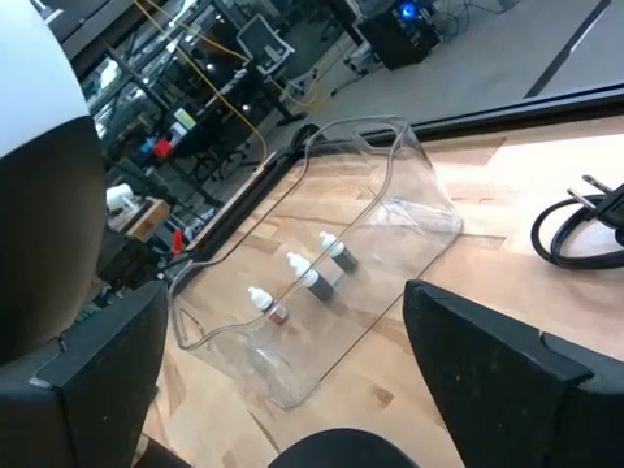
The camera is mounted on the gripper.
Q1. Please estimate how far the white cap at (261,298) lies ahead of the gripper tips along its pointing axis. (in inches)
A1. approx. 11.7 in

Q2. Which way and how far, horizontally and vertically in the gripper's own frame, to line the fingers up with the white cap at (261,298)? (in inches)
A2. left: 0.2 in, down: 6.5 in

